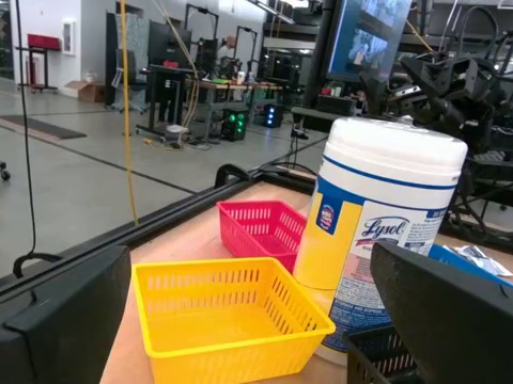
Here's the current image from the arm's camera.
camera-to-yellow tray at column 236, row 329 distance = 336 mm
